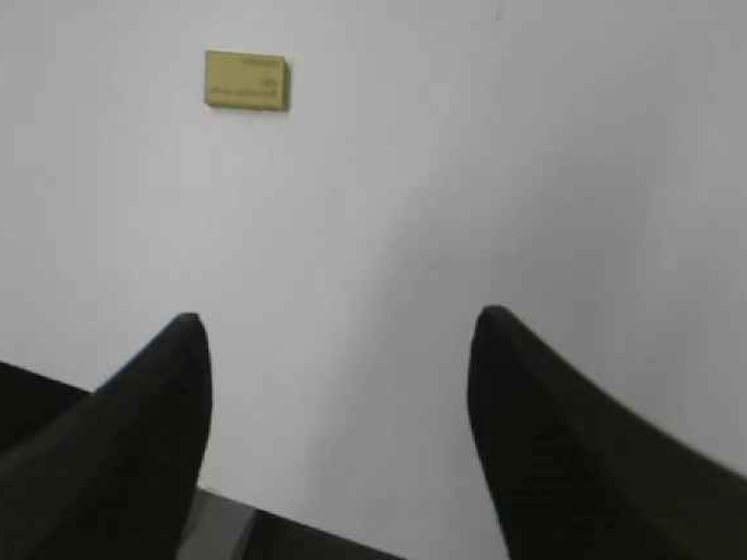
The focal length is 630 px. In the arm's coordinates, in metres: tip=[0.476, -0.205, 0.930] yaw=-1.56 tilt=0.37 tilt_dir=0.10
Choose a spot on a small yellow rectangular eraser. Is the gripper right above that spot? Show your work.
Small yellow rectangular eraser: at (240, 81)
Where the gripper would land: (348, 263)
Gap right in the picture ≈ -0.043 m
Gap up in the picture ≈ 0.074 m
Picture right, in the arm's axes = (cos(yaw), sin(yaw)) = (cos(-1.56), sin(-1.56)) = (0.011, -1.000)
Picture up, in the arm's axes = (-sin(yaw), cos(yaw)) = (1.000, 0.011)
Move = gap right × picture right + gap up × picture up = -0.043 × (0.011, -1.000) + 0.074 × (1.000, 0.011) = (0.074, 0.044) m
New position = tip + move = (0.476, -0.205) + (0.074, 0.044) = (0.550, -0.161) m
Distance to move = √(0.074² + 0.044²) = 0.086 m
Lined up (within 0.02 m)? 0.086 ≥ 0.02, so no
